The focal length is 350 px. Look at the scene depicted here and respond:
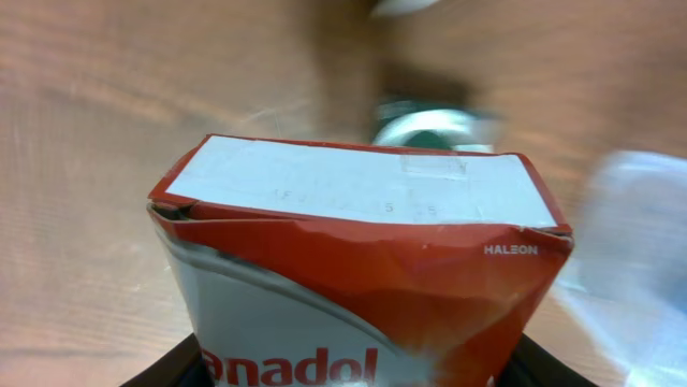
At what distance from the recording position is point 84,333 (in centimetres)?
25.2

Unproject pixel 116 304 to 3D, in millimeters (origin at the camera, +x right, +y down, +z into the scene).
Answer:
(-164, 79, 246)

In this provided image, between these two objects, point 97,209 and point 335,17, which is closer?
point 335,17

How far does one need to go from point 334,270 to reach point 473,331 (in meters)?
0.03

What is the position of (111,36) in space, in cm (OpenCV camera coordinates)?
(-13.0, -8.7, 19.0)

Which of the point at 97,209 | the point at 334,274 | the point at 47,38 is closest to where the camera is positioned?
the point at 334,274

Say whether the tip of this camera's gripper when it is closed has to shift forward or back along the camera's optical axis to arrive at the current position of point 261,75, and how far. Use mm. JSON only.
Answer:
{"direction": "forward", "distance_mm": 107}

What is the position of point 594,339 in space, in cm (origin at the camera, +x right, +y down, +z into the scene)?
(20.3, 11.9, 28.4)

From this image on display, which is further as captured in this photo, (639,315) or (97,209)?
(639,315)

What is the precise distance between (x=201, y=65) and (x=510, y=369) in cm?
20.6

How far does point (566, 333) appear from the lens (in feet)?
0.92

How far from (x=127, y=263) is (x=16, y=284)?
0.254 ft

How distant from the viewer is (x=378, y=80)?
0.678 feet

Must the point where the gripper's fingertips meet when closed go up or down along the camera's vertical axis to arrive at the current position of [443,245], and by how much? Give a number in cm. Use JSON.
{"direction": "up", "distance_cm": 2.5}

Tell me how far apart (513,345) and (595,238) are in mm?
242

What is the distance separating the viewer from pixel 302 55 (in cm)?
20.0

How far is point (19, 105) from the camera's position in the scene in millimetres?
199

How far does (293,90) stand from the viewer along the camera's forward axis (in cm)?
20.6

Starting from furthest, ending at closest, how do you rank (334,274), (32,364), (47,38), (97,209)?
(32,364), (97,209), (47,38), (334,274)

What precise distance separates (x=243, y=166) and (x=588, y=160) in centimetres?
24.6

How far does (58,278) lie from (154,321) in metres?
0.07

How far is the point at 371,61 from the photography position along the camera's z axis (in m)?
0.20

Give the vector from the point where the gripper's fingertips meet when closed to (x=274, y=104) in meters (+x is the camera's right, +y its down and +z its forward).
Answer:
(-0.042, -0.087, 0.113)

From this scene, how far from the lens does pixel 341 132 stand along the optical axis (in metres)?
0.22

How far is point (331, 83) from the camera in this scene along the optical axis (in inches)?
8.10

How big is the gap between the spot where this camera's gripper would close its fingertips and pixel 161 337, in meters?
0.22
